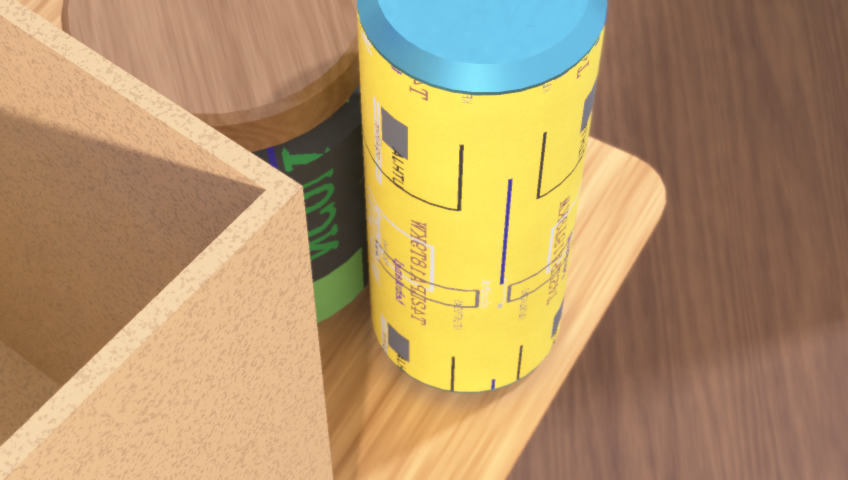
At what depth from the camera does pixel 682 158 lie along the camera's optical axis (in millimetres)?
1403

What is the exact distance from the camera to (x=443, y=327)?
385mm

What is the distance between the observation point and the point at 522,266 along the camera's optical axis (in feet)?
1.199

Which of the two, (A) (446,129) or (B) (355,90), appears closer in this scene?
(A) (446,129)

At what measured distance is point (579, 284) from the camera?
0.437 meters

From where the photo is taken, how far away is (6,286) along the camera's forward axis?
1.250ft

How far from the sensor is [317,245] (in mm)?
393

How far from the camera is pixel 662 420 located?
4.103ft

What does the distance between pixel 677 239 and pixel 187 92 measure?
104.1 cm

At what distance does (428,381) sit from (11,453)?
20.2 cm

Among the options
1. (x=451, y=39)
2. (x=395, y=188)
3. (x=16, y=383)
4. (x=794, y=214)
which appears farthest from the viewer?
(x=794, y=214)

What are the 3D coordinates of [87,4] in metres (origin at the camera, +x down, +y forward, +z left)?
(-0.056, 0.365, 0.080)

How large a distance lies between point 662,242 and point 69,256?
1.058 meters

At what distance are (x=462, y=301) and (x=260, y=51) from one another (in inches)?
3.06

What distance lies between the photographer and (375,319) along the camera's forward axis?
414 mm

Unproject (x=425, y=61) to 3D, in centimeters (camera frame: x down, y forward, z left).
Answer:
(-3.6, 30.9, 0.0)

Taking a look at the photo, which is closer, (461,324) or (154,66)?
(154,66)
